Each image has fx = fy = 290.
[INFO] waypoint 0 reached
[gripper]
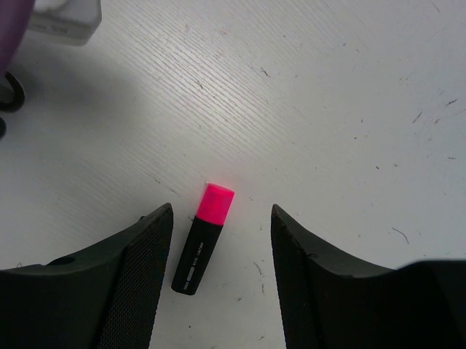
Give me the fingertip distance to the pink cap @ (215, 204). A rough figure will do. 11 centimetres
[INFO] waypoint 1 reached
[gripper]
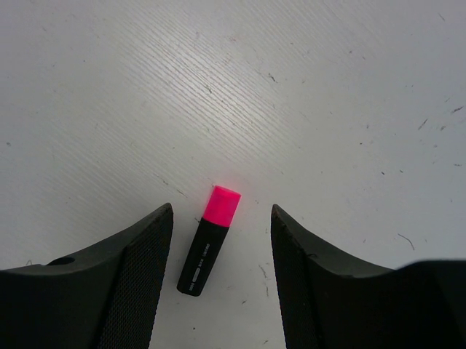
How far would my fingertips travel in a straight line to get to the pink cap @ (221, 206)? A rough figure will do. 11 centimetres
